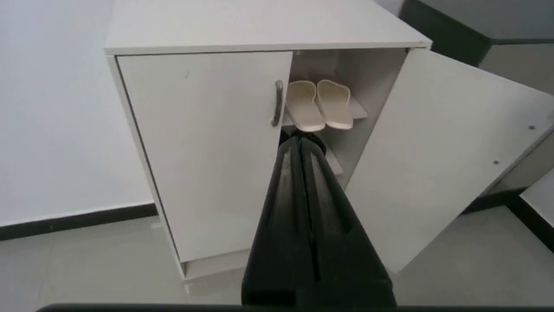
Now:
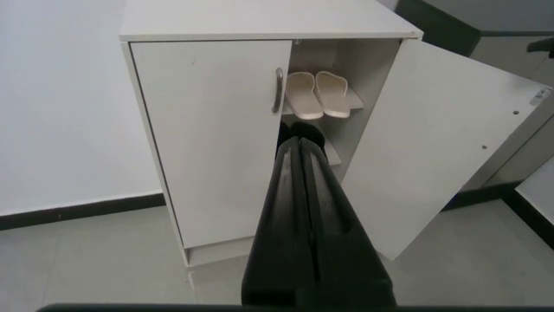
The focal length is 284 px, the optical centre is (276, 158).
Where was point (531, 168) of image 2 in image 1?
[536, 175]
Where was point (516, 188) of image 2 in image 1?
[520, 195]
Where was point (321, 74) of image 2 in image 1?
[323, 82]
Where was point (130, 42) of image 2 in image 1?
[117, 56]
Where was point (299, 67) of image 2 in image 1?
[298, 73]
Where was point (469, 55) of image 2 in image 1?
[479, 63]
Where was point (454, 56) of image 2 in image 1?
[465, 67]
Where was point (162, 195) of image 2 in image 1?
[154, 205]
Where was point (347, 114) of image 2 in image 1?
[350, 126]
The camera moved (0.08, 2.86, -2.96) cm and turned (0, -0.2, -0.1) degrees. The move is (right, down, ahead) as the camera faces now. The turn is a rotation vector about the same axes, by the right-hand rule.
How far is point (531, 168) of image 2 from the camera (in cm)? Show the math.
In image 1: (536, 175)
Lens distortion: small
Corrected for the turn = (536, 175) rotated by (0, 0.2, 0.1) degrees = (538, 176)
Shift in y = 176 − 168 = 8 px, too small to triangulate
Estimated depth ≈ 115.0 cm
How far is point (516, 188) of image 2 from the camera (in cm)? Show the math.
In image 1: (520, 195)
Lens distortion: small
Corrected for the turn = (520, 195) rotated by (0, 0.2, 0.1) degrees = (522, 196)
Shift in y = 196 − 188 = 8 px, too small to triangulate
Estimated depth ≈ 128.4 cm
